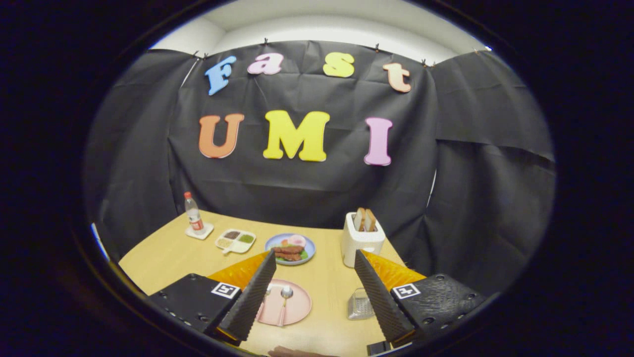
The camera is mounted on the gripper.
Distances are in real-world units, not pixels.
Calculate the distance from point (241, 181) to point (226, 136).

Approximately 32.3 centimeters.

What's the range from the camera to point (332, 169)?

Around 85.4 centimeters.

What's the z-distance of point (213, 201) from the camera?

It's 83.3 centimeters away.

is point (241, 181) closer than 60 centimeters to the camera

No.

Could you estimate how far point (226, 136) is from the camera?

Looks like 78.2 centimeters.

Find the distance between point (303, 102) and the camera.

79.0 centimeters.

